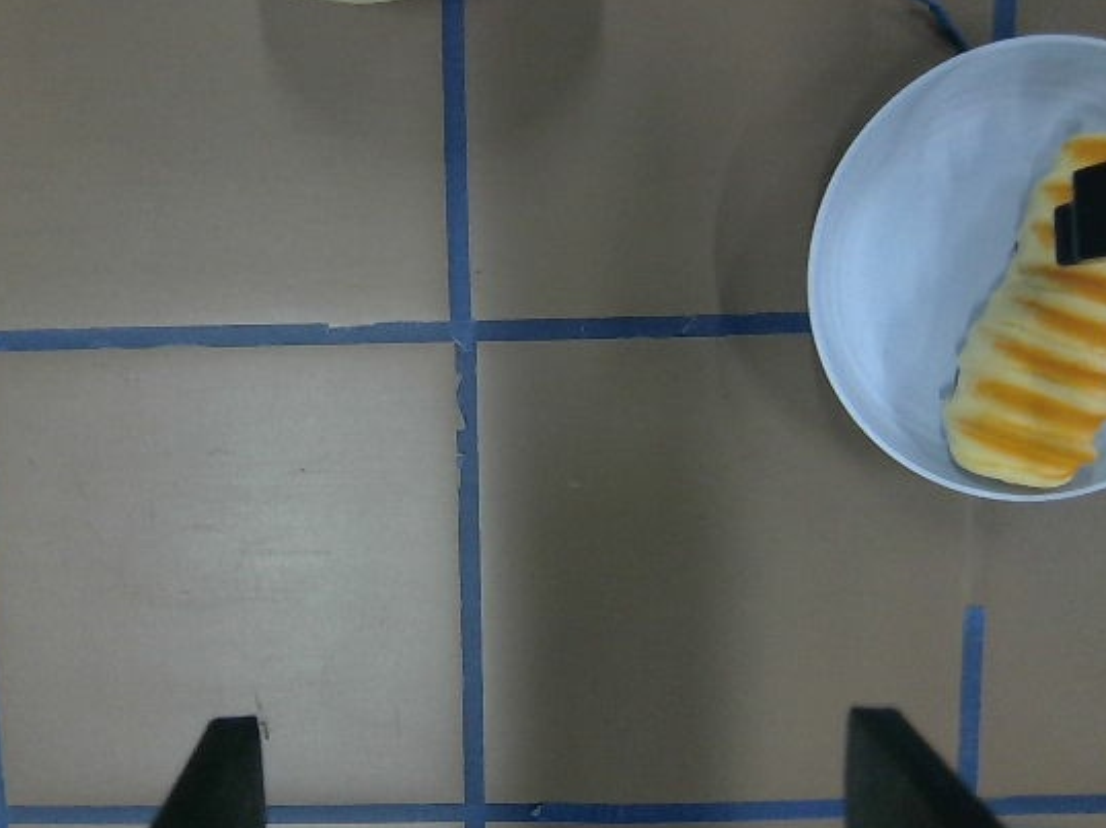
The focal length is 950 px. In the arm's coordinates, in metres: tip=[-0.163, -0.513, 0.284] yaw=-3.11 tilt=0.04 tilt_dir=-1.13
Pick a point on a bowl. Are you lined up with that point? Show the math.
Bowl: pixel (917, 220)
Spot straight below the gripper: (515, 463)
Error right in the image ~ 0.184 m
Error up in the image ~ 0.108 m
Image right, in the arm's axes = (cos(yaw), sin(yaw)) = (cos(-3.11), sin(-3.11)) = (-1.000, -0.032)
Image up, in the arm's axes = (-sin(yaw), cos(yaw)) = (0.032, -1.000)
Move = error right * image right + error up * image up = 0.184 * (-1.000, -0.032) + 0.108 * (0.032, -1.000) = (-0.181, -0.114) m
New position = tip + move = (-0.163, -0.513) + (-0.181, -0.114) = (-0.344, -0.627) m
Distance to move = sqrt((-0.181)**2 + (-0.114)**2) = 0.214 m
Lined up (within 0.02 m)? 0.214 >= 0.02, so no
